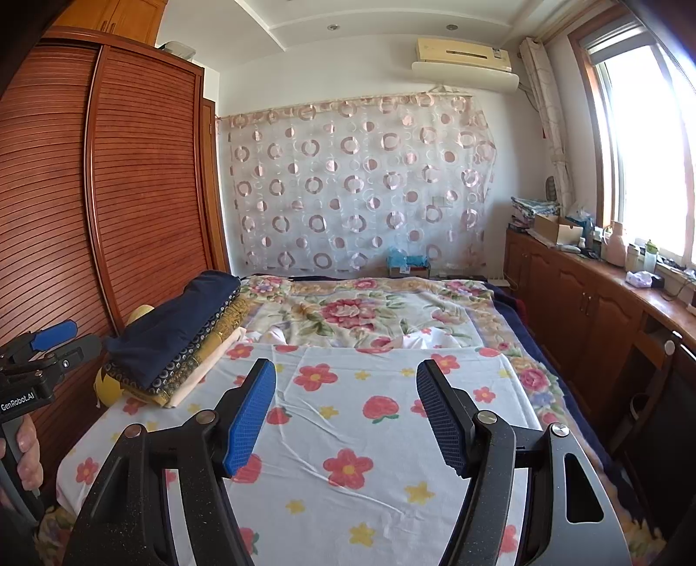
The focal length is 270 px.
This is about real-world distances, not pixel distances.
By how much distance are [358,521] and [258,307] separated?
114.5 centimetres

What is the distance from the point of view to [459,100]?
5.059 feet

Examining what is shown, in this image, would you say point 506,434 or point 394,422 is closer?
point 506,434

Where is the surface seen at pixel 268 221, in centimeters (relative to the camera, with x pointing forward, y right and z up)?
(214.7, -66.4, 63.4)

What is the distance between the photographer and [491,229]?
1.902m

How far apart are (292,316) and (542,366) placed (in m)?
1.002

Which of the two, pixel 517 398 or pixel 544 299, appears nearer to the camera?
pixel 517 398

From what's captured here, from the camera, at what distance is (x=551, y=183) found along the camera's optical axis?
1560 mm

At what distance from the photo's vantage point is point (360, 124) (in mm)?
1754

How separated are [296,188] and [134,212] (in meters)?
1.400

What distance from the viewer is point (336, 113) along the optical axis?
5.709 feet

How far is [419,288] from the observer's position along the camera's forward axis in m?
1.372

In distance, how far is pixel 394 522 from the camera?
0.626ft

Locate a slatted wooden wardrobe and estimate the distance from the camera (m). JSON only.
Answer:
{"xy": [144, 196], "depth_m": 0.830}

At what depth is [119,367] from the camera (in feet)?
1.040

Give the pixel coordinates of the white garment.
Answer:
(420,340)

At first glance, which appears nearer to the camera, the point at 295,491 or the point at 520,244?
the point at 295,491

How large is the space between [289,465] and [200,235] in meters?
1.327

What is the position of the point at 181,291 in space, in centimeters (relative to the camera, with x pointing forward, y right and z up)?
(112.4, -79.4, 2.7)
